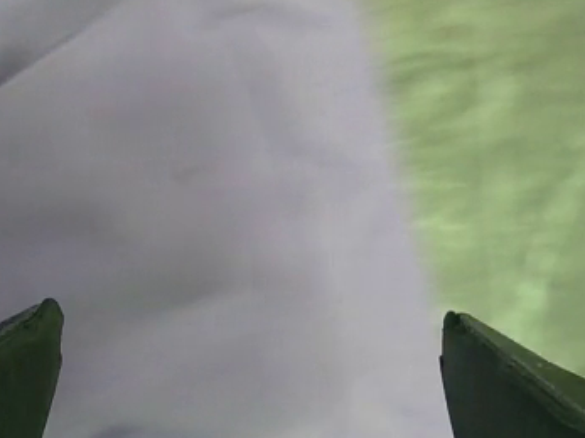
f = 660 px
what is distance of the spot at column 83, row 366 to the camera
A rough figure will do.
22 cm.

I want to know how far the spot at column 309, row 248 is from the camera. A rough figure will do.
29 cm.

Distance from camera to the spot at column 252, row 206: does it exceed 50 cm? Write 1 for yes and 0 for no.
0

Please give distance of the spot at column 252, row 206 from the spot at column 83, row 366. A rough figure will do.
9 cm.

